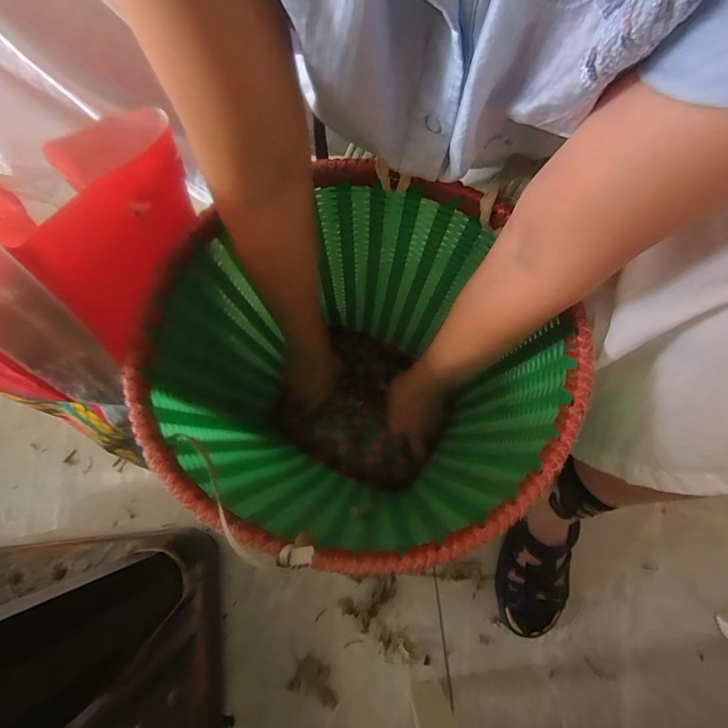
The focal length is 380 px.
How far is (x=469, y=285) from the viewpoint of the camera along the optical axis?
0.958ft

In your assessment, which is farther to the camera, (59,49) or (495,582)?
(495,582)

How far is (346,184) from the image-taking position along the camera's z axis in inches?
13.58

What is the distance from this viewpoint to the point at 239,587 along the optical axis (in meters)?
0.544

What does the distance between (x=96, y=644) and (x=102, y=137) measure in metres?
0.507

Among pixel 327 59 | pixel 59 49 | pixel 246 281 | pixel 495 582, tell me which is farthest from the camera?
pixel 495 582

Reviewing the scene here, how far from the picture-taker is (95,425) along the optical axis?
0.358 m

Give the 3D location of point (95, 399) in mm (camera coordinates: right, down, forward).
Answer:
(-216, 29, 309)

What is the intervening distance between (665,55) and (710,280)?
136 mm

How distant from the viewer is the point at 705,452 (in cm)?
25.3

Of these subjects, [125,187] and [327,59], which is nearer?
[327,59]

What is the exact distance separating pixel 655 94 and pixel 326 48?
14.0 centimetres

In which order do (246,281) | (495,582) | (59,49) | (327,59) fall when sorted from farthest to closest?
(495,582) > (246,281) > (59,49) > (327,59)

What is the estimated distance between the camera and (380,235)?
0.397 meters

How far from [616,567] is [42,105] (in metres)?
0.859

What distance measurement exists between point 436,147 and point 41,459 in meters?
0.703

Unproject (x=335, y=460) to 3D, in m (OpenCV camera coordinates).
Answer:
(-0.042, 0.140, 0.557)

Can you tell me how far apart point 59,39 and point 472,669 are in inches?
30.63

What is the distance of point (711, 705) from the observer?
0.484m

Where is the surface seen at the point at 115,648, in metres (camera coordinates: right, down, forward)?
(-0.279, 0.320, 0.432)

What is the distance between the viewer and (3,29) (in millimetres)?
261

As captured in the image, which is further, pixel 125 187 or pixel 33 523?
pixel 33 523

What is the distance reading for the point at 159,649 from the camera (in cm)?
44.9
